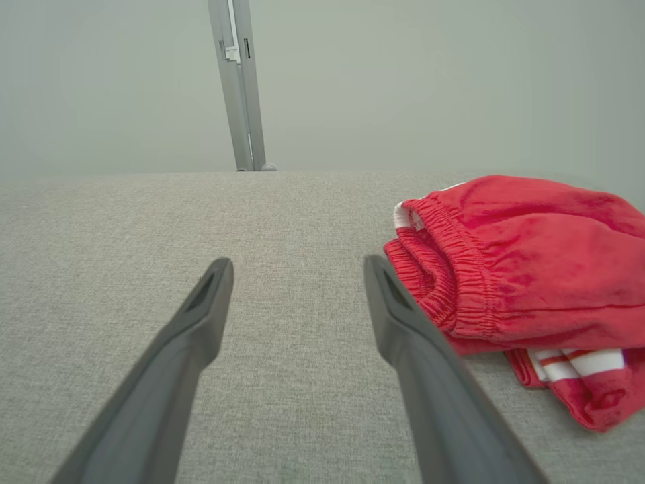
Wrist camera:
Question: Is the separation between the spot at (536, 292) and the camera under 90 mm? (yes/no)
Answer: no

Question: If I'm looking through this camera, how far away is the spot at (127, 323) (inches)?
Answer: 8.6

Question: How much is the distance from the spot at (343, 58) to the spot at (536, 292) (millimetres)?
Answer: 608

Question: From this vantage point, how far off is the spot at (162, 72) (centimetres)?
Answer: 65.2

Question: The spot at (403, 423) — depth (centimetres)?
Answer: 17.6

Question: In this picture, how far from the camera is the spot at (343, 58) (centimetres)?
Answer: 64.4

